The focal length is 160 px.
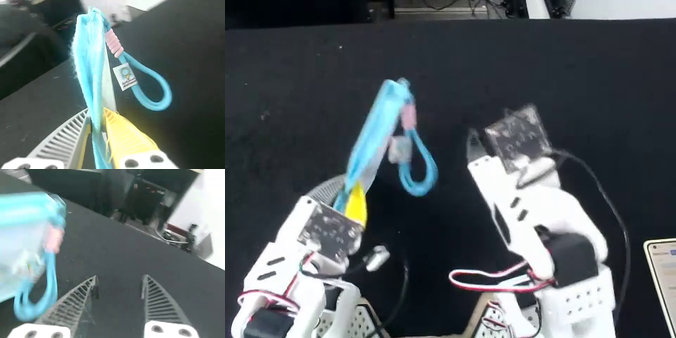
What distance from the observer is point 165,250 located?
44.3cm

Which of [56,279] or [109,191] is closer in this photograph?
[56,279]

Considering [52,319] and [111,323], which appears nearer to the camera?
[52,319]

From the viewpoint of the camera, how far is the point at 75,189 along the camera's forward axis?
2.419 feet

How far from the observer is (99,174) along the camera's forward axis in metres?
0.676

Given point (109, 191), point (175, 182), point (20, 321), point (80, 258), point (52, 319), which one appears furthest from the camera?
point (175, 182)

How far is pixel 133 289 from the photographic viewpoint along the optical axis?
13.72 inches

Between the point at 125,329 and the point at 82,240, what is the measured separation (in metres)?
0.227

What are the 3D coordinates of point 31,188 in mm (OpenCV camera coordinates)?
(-241, -193, 487)

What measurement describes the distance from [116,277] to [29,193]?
0.362 meters

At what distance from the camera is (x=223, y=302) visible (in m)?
0.376

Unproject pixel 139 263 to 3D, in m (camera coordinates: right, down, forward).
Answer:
(0.073, 0.029, 0.396)

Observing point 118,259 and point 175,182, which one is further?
point 175,182

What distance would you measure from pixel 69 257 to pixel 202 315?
317 mm

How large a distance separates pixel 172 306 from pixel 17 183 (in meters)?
0.562

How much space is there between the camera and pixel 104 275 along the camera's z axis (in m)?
0.355

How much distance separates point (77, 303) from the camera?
10.0cm

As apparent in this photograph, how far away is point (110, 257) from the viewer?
388 millimetres

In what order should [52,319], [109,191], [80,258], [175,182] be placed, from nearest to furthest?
[52,319] → [80,258] → [109,191] → [175,182]

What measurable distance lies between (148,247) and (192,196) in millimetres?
1187

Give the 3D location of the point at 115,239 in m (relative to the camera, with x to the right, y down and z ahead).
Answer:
(0.015, -0.033, 0.429)

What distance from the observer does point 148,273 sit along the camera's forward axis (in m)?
0.383

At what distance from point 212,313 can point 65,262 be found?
0.345 metres
